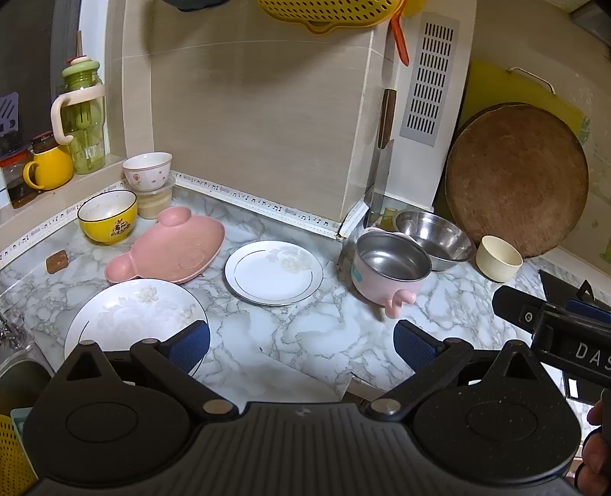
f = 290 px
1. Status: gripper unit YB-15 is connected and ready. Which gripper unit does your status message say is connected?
The connected gripper unit is YB-15.
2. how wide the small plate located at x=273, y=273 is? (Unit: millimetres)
Best guess: 162 millimetres.
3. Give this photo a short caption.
Dishes and bowls set out on a marbled kitchen counter.
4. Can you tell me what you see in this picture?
A black gripper is held over a marble-patterned kitchen counter with plates, bowls, a pink dish and a round wooden board leaning at the back.
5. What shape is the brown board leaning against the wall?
Round
